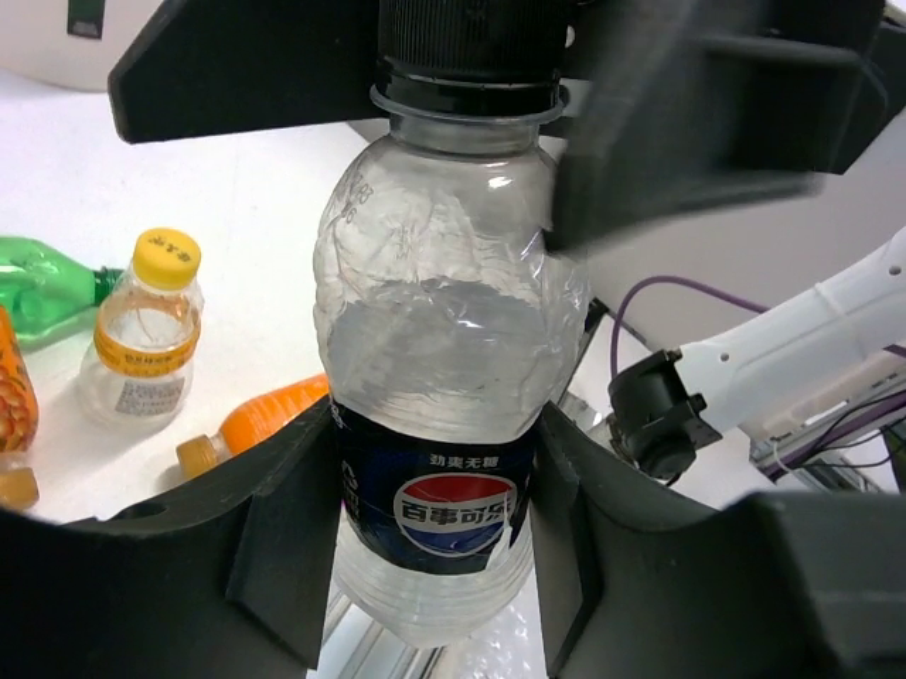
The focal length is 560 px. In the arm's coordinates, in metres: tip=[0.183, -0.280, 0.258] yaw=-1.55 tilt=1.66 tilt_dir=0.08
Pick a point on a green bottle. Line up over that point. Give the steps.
Green bottle: pixel (43, 276)
Spot straight below the gripper: (223, 661)
Gap right in the picture ≈ -0.180 m
Gap up in the picture ≈ 0.184 m
Picture right, in the arm's axes = (cos(yaw), sin(yaw)) = (cos(-1.55), sin(-1.55)) = (0.021, -1.000)
Picture up, in the arm's axes = (-sin(yaw), cos(yaw)) = (1.000, 0.021)
Move = gap right × picture right + gap up × picture up = -0.180 × (0.021, -1.000) + 0.184 × (1.000, 0.021) = (0.180, 0.184) m
Target = tip + move = (0.183, -0.280) + (0.180, 0.184) = (0.363, -0.096) m
Distance to move = √(0.180² + 0.184²) = 0.257 m
Lined up before moving (within 0.02 m)? 0.257 ≥ 0.02, so no
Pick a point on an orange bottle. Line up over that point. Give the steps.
Orange bottle: pixel (261, 418)
Spot straight below the gripper: (223, 661)
Gap right in the picture ≈ -0.025 m, after correcting for the viewing angle (in raw pixels, the point is right of the landing spot)
Gap up in the picture ≈ 0.125 m
Picture right, in the arm's axes = (cos(yaw), sin(yaw)) = (cos(-1.55), sin(-1.55)) = (0.021, -1.000)
Picture up, in the arm's axes = (-sin(yaw), cos(yaw)) = (1.000, 0.021)
Move = gap right × picture right + gap up × picture up = -0.025 × (0.021, -1.000) + 0.125 × (1.000, 0.021) = (0.124, 0.028) m
Target = tip + move = (0.183, -0.280) + (0.124, 0.028) = (0.307, -0.252) m
Distance to move = √(0.124² + 0.028²) = 0.127 m
Lined up before moving (within 0.02 m)? 0.127 ≥ 0.02, so no
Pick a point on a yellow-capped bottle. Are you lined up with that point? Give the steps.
Yellow-capped bottle: pixel (147, 333)
Spot straight below the gripper: (223, 661)
Gap right in the picture ≈ -0.102 m
Gap up in the picture ≈ 0.133 m
Picture right, in the arm's axes = (cos(yaw), sin(yaw)) = (cos(-1.55), sin(-1.55)) = (0.021, -1.000)
Picture up, in the arm's axes = (-sin(yaw), cos(yaw)) = (1.000, 0.021)
Move = gap right × picture right + gap up × picture up = -0.102 × (0.021, -1.000) + 0.133 × (1.000, 0.021) = (0.131, 0.105) m
Target = tip + move = (0.183, -0.280) + (0.131, 0.105) = (0.314, -0.175) m
Distance to move = √(0.131² + 0.105²) = 0.168 m
Lined up (within 0.02 m)? 0.168 ≥ 0.02, so no
